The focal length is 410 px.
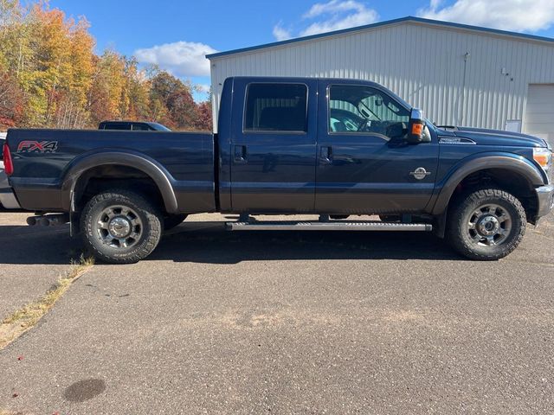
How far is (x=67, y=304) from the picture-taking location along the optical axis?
147 inches

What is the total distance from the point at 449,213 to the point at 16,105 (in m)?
31.5

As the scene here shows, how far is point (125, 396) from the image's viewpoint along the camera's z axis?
244cm

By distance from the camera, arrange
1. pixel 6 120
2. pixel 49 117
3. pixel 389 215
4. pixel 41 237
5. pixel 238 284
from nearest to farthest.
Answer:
pixel 238 284 → pixel 389 215 → pixel 41 237 → pixel 6 120 → pixel 49 117

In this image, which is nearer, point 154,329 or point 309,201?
point 154,329

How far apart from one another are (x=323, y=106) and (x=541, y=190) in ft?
8.89

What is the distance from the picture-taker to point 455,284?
420 cm

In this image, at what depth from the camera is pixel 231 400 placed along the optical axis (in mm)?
2406

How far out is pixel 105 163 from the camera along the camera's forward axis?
4.51 metres

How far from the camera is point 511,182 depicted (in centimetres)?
503

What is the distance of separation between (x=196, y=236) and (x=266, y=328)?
10.4 ft

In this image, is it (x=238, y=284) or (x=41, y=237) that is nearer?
(x=238, y=284)

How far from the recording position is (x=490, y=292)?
4000 millimetres

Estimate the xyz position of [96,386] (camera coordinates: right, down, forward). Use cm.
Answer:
(-111, 110, 254)

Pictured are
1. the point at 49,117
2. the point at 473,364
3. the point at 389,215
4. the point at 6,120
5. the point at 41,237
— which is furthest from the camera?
the point at 49,117

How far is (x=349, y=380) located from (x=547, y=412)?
1.09 m

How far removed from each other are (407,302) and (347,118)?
85.8 inches

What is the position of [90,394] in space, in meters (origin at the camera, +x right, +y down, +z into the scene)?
(-1.11, 1.12, 2.46)

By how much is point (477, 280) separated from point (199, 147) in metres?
3.31

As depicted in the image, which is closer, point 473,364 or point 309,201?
point 473,364

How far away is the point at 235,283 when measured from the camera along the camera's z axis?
4266 mm

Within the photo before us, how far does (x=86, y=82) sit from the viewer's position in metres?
40.6

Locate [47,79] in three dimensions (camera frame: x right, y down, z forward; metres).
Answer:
(-19.34, -10.74, 34.69)
